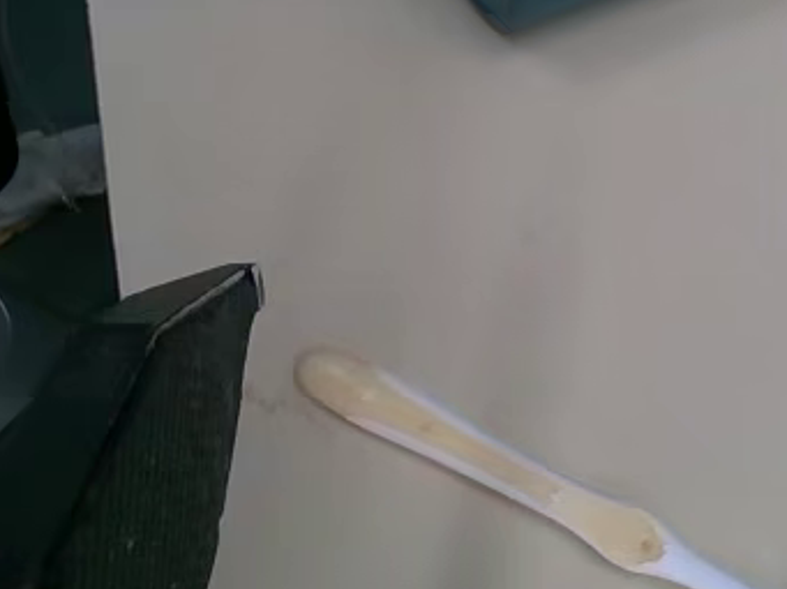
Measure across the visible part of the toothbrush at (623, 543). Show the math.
True size ≈ 1.6 cm
Edges: (613, 564), (641, 511)
Size in the image = √((641 − 613)² + (564 − 511)²) = 60 px
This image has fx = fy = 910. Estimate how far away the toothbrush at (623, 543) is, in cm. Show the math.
Depth = focal length × true size / size in the image = 910 × 1.6 / 60 = 24.3 cm
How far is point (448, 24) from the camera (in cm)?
34.6
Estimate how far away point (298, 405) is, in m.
0.26
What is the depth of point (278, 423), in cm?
26.1
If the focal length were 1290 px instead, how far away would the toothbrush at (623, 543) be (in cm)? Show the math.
Depth = focal length × true size / size in the image = 1290 × 1.6 / 60 = 34.4 cm
